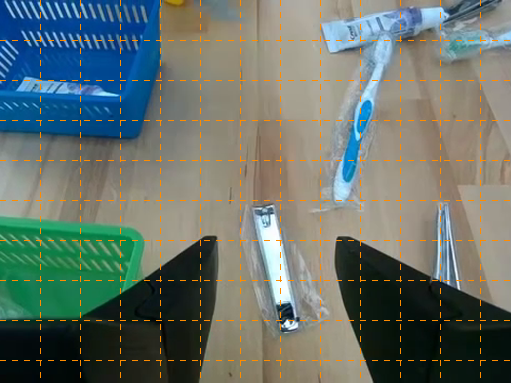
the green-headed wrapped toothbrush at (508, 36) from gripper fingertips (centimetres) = 33
